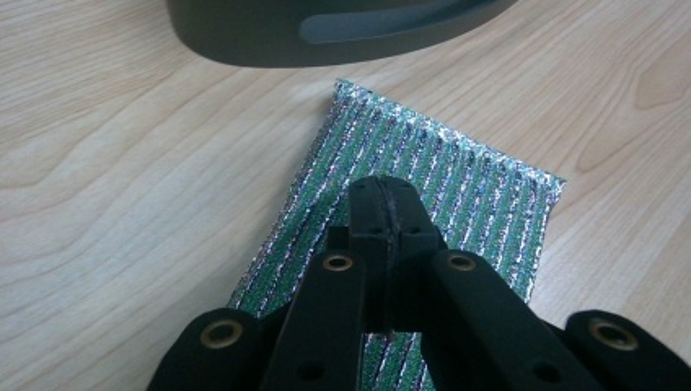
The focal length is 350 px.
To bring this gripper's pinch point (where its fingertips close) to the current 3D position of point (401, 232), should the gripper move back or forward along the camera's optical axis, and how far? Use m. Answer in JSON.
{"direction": "back", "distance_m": 0.031}

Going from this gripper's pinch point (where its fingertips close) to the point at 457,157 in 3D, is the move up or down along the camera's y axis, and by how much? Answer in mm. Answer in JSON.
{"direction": "up", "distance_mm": 20}

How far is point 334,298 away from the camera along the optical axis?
6.3cm

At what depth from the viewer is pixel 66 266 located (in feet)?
0.35

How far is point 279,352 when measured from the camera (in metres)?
0.05

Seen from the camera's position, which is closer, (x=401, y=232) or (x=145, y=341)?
(x=401, y=232)

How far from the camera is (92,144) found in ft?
0.40

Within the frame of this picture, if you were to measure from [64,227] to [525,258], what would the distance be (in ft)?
0.50

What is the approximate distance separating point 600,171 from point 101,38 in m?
0.21

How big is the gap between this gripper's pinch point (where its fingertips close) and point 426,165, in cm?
2.6

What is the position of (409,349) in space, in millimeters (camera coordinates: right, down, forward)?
(18, 42, 96)

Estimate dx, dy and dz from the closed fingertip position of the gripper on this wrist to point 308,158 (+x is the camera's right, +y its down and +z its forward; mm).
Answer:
(-24, -20, 17)

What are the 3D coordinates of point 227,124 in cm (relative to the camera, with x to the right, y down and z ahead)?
(-4.4, -2.7, 13.3)

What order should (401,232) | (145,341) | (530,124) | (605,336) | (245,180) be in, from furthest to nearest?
(530,124) → (245,180) → (145,341) → (401,232) → (605,336)

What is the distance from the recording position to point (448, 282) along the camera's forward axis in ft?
0.22

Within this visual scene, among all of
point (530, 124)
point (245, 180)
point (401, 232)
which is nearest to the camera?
point (401, 232)

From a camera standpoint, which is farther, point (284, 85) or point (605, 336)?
point (284, 85)

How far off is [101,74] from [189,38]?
0.115ft

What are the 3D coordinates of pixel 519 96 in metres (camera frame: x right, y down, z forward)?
(0.081, -0.045, 0.163)

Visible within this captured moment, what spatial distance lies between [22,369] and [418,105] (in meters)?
0.16

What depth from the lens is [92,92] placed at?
0.13 meters

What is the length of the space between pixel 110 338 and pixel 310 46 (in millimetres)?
120

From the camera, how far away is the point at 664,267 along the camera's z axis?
0.469ft

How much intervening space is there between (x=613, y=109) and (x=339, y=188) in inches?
5.94

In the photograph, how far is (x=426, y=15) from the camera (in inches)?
5.89

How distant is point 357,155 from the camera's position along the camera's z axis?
11.7 centimetres
